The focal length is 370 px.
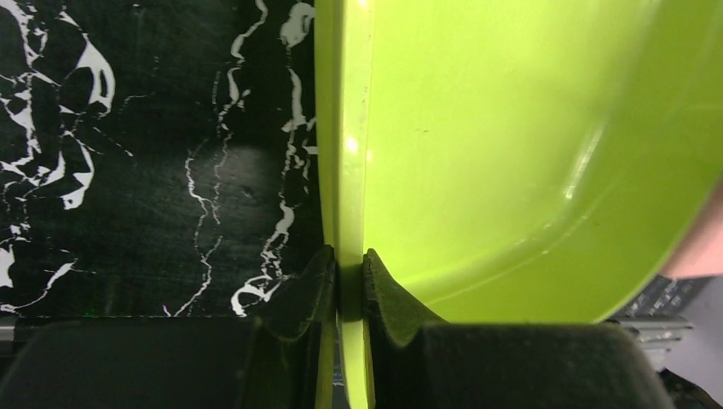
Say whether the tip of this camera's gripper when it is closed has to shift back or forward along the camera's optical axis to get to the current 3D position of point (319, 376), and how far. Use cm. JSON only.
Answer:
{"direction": "back", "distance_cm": 7.1}

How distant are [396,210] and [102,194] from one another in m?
0.162

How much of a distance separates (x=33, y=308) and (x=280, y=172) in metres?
0.149

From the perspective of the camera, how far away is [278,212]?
0.721 ft

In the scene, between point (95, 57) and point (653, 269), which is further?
point (653, 269)

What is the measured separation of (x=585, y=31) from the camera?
9.12 inches

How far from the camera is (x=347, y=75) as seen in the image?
99 mm

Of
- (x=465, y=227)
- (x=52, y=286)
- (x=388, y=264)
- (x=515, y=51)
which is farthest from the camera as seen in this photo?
(x=465, y=227)

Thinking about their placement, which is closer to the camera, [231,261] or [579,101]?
[231,261]

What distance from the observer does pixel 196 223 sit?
0.668 ft

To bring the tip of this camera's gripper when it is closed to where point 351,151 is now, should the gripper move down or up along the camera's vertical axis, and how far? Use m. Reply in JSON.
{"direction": "up", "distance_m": 0.034}

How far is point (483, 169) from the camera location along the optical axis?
0.259m

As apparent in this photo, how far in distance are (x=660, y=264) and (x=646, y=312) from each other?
37.7 cm

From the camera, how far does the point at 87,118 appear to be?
0.159m

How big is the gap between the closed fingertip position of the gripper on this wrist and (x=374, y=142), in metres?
0.079

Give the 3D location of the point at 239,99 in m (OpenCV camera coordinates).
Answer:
(-0.056, -0.053, 0.179)

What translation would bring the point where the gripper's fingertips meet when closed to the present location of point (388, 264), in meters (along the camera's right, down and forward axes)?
(0.026, 0.022, 0.109)

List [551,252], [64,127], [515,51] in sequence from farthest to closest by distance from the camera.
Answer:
1. [551,252]
2. [515,51]
3. [64,127]

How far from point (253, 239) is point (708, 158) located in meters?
0.297

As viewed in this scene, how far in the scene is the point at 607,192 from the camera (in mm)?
292

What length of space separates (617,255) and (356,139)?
0.275 metres

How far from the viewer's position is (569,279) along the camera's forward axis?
303 millimetres

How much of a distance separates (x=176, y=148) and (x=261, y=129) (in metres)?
0.042

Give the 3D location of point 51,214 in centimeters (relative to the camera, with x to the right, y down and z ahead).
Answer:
(-14.4, 0.3, 17.3)

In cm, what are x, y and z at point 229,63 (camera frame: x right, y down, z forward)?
(-5.8, -6.7, 16.9)

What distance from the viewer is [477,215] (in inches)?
11.05

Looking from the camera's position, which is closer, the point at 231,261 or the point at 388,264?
the point at 231,261
